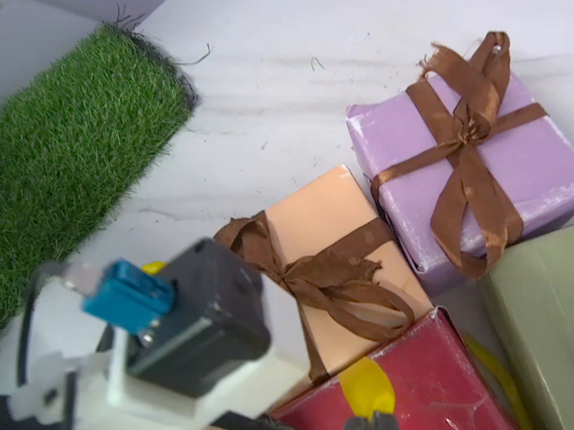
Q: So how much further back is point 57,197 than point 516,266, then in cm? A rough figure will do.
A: approx. 22 centimetres
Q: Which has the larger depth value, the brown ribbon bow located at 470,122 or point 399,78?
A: point 399,78
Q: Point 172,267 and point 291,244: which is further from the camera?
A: point 291,244
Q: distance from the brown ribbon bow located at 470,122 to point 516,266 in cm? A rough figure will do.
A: approx. 10 centimetres
